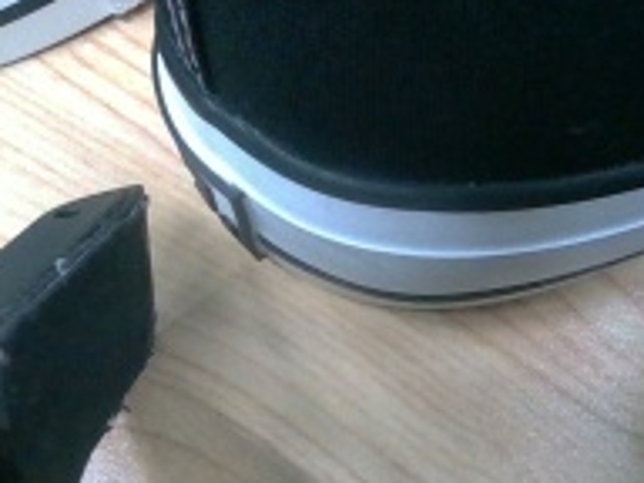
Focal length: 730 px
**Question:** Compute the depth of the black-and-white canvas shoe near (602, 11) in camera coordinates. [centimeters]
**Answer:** Depth: 6.0 centimeters.

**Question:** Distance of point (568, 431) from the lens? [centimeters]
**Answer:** Maybe 9.6 centimeters.

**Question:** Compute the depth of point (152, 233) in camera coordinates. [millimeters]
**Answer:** 112 millimeters from the camera.

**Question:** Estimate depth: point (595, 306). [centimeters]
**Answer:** I'd estimate 10.2 centimeters.

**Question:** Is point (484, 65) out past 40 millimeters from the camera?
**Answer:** yes

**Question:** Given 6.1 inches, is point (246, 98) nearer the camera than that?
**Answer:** yes

